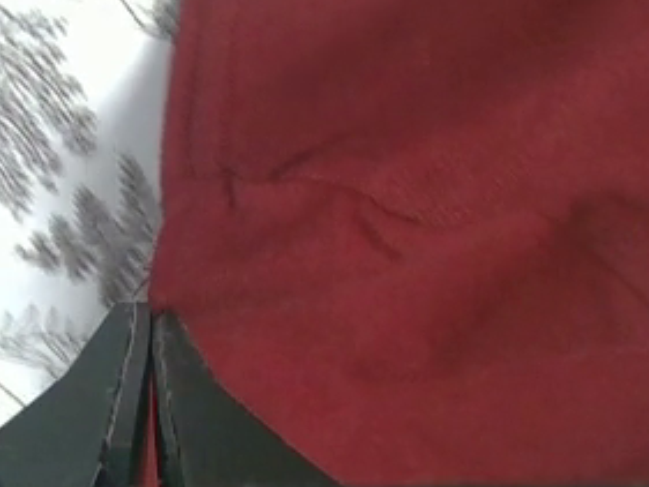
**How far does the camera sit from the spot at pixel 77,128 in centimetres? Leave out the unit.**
18.0

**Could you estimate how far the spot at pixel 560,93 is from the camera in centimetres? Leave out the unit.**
19.8

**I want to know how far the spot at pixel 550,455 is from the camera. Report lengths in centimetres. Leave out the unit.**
24.9

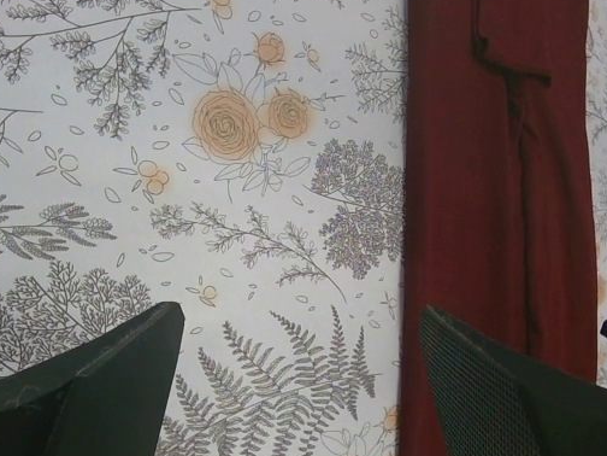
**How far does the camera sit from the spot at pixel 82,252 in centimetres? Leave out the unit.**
22.3

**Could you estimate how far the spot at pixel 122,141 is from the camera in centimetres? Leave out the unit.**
23.5

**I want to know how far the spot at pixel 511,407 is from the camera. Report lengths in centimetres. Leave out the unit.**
8.1

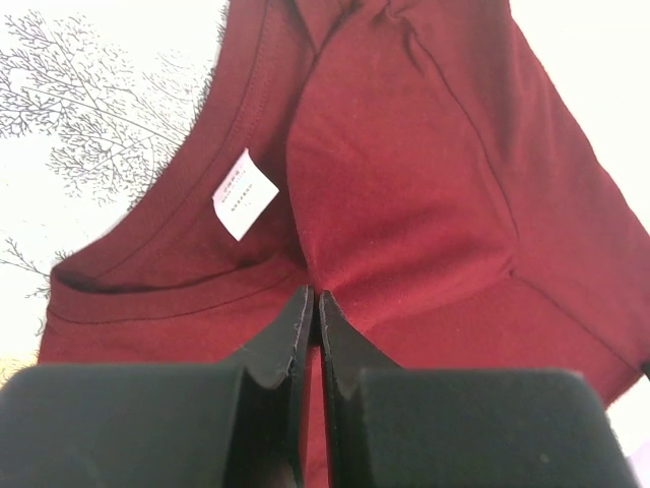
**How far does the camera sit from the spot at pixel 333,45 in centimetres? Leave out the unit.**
17.9

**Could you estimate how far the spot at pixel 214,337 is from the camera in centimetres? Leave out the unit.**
23.8

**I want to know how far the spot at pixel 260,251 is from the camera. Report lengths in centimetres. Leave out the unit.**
22.2

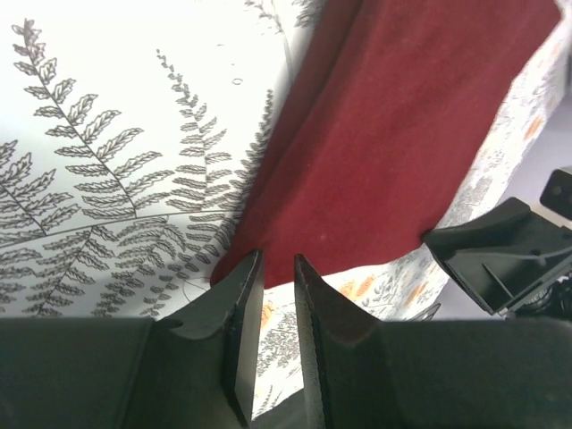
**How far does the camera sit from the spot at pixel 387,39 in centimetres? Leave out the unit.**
13.6

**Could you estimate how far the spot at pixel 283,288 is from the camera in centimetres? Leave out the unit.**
20.3

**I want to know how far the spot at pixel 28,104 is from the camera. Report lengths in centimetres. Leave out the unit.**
7.5

